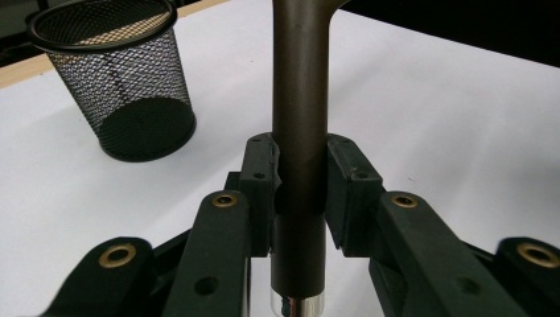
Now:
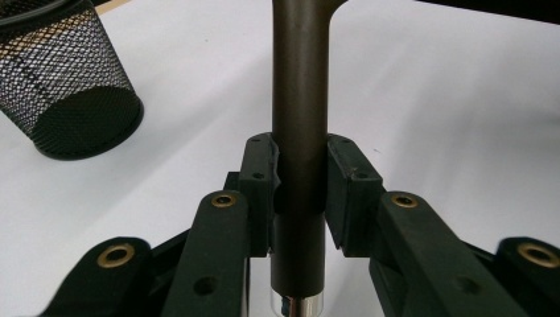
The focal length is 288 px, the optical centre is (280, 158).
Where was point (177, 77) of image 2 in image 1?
[225, 93]
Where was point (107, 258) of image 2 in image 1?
on the gripper
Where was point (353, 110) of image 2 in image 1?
[388, 138]
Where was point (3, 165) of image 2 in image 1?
[72, 161]
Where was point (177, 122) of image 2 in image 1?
[226, 135]
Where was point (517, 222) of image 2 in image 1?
hidden
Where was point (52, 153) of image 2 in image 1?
[116, 154]
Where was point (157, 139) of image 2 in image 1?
[209, 149]
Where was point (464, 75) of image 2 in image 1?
[493, 114]
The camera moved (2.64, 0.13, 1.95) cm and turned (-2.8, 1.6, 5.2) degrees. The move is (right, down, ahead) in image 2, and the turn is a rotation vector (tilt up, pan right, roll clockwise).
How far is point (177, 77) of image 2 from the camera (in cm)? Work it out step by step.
In image 1: (225, 93)
Lens distortion: small
Without the rotation = (225, 93) rotated by (2.8, -1.6, -5.2) degrees = (209, 83)
Parallax in x = 209 - 177 = 32 px
Pixels from centre = 209 - 280 = -71 px
Depth = (focal length · move right - pixels from centre · move ahead) / parallax = (288 · 2.64 - (-71) · 1.95) / 32 = (760.32 - (-138.45)) / 32 = 898.77 / 32 = 28.1 cm
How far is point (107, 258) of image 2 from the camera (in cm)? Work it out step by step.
In image 1: it moves with the camera, so can't triangulate
Estimated depth ≈ 5.7 cm
